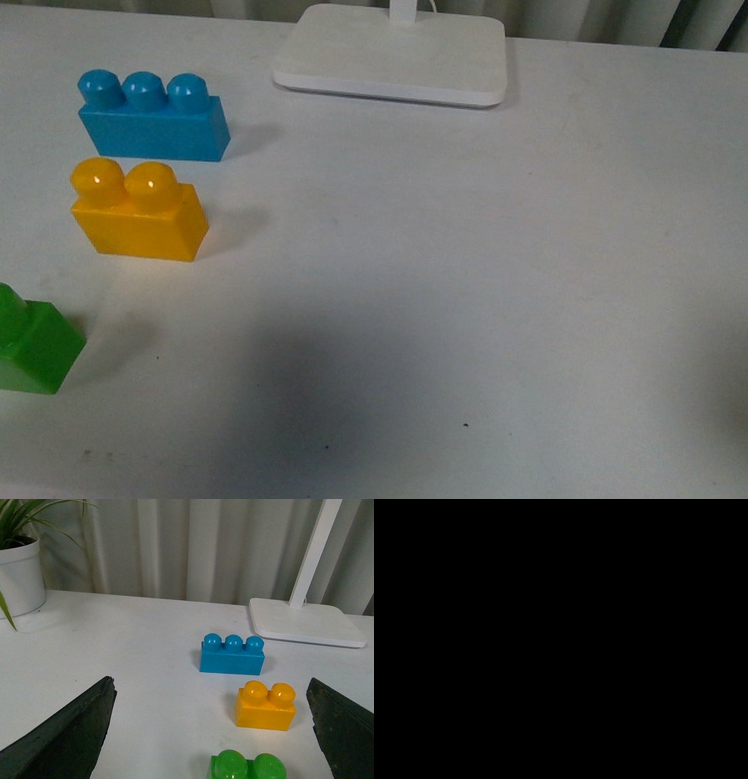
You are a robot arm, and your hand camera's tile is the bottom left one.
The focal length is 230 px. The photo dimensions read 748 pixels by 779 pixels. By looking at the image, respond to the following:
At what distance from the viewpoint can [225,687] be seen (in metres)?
0.346

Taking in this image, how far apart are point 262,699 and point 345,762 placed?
19.0 centimetres

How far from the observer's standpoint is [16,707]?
0.998 feet

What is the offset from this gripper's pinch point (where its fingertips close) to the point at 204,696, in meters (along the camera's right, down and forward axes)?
(0.014, 0.058, 0.228)

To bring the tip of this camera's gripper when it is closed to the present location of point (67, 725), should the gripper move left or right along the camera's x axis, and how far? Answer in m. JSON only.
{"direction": "left", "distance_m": 0.046}

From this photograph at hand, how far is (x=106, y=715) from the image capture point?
0.090 meters

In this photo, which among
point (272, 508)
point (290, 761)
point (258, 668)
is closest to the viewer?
point (290, 761)

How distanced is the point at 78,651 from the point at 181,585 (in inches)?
14.25

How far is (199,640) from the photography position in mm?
447

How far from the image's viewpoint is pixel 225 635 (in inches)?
18.32

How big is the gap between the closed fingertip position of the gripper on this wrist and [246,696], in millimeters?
182

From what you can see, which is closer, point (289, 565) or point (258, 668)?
point (258, 668)

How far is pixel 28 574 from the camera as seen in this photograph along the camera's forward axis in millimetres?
469

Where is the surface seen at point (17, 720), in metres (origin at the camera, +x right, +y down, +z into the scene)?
(-0.210, 0.097, 0.288)

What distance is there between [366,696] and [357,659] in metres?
0.097

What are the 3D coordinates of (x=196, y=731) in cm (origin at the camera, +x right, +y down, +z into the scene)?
(1.1, 10.9, 28.2)

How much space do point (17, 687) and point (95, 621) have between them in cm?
19.8

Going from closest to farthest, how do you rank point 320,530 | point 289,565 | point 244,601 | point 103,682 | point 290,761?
point 103,682 → point 290,761 → point 320,530 → point 289,565 → point 244,601

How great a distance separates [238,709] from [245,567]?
0.440 metres

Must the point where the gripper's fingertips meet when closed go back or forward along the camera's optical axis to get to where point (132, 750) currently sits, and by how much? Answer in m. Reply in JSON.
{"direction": "forward", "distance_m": 0.158}

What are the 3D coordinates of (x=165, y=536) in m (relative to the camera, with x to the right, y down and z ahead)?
(-0.052, -0.261, 0.572)

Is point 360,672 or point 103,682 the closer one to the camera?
point 103,682

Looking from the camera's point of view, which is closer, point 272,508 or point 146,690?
point 146,690

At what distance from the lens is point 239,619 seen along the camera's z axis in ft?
1.720

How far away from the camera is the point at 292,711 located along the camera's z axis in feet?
0.875

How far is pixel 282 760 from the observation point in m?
0.255

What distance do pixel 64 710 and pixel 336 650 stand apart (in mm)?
487
